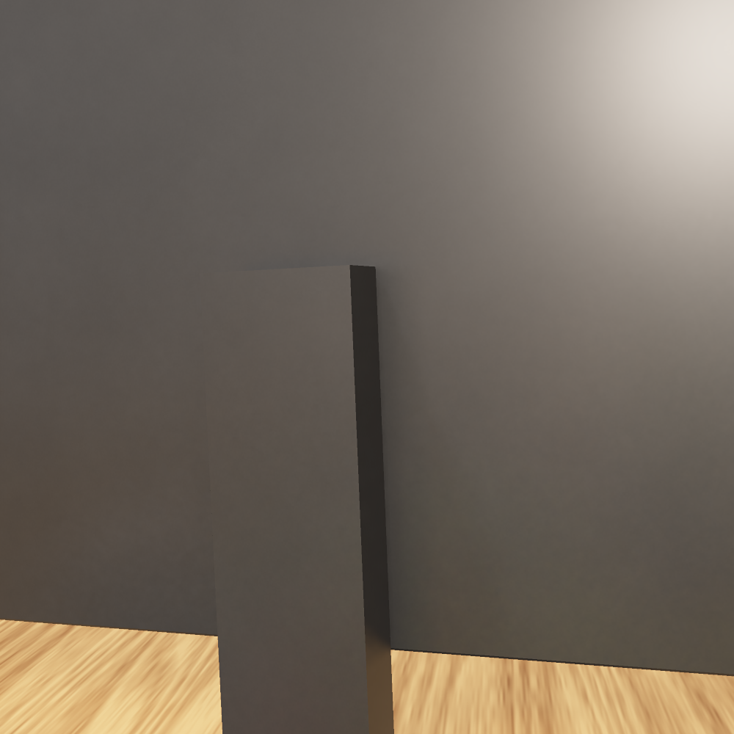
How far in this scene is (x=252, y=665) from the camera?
1.200ft

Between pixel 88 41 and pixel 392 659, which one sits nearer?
pixel 88 41

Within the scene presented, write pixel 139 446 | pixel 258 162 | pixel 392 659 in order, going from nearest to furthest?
1. pixel 258 162
2. pixel 139 446
3. pixel 392 659

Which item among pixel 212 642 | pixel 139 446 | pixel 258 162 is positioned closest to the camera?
pixel 258 162

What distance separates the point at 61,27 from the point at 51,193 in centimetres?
6.3

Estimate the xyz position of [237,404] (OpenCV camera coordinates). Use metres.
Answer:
(-0.044, 0.013, 0.361)

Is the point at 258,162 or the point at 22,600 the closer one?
the point at 258,162

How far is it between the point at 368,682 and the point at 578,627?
0.238 feet

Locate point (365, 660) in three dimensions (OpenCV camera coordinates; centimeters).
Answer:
(-0.1, 9.7, 35.1)

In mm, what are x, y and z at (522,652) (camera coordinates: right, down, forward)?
(53, 97, 360)

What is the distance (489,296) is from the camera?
356 mm

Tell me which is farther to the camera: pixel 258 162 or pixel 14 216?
pixel 14 216

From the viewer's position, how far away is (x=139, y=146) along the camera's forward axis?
15.65 inches

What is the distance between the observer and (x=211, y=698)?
73.5 centimetres

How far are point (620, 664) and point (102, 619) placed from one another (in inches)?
7.87

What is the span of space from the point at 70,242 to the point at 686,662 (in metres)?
0.270

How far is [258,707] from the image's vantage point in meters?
0.366

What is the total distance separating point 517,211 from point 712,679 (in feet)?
1.650

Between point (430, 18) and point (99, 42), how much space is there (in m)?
0.130

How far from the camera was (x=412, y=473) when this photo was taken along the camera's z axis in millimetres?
369

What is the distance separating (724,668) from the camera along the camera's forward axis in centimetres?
33.7

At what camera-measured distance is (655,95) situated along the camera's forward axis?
0.333 meters

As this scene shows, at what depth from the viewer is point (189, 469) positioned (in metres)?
0.399
